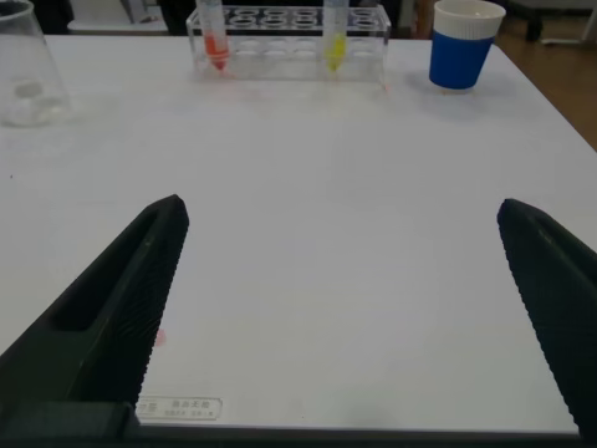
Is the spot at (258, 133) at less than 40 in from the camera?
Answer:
yes
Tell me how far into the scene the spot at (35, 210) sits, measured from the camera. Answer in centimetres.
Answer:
34.0 cm
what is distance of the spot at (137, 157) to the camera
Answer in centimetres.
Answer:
39.8 cm
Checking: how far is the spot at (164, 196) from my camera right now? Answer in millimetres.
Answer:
352 mm
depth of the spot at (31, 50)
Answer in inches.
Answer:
15.8 in
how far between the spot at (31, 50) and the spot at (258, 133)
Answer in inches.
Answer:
9.1 in
